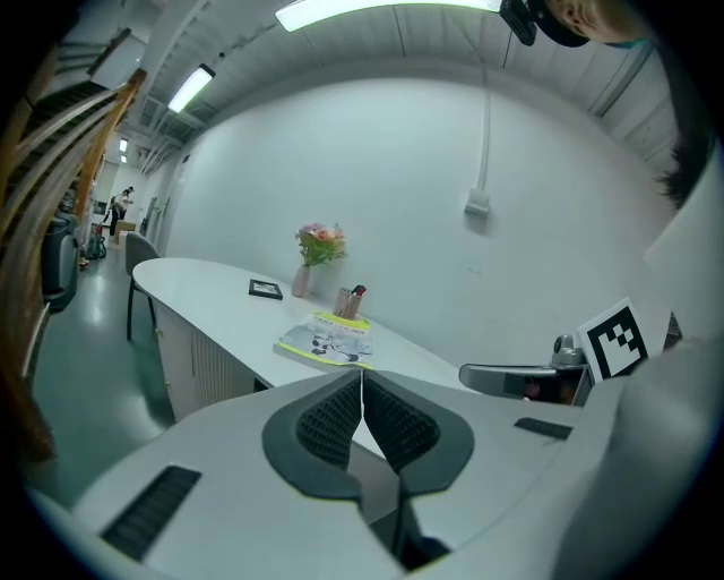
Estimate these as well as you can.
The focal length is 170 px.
Report the depth value at the surface at x=475, y=327. Use mm.
=> 590 mm.
Tell me the distance from the viewpoint to the surface at x=384, y=292. Use mm.
=> 695 mm.
Is it the surface at x=368, y=389 or the surface at x=364, y=262 that's closer to the camera?
=> The surface at x=368, y=389.
What's the depth of the surface at x=343, y=247 in this frame, in mm?
=> 635 mm.
What's the distance from my viewpoint to the surface at x=372, y=291, in mm?
=> 708 mm.
Find the real distance, not the image one, between the surface at x=343, y=247 and the surface at x=440, y=408. Use mm.
=> 618 mm.
how far away is the surface at x=440, y=408 from the camera in this shot
Use mm.
=> 60 mm.
